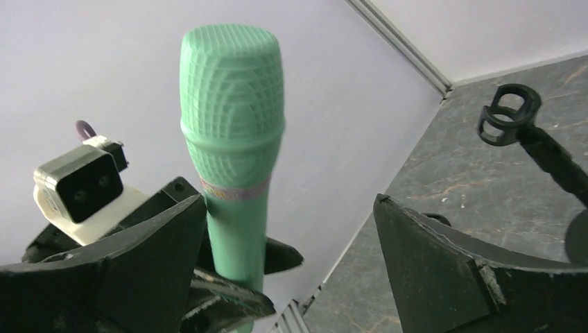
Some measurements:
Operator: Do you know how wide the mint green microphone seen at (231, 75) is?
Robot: about 3.6 cm
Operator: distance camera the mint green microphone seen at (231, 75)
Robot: about 9.9 cm
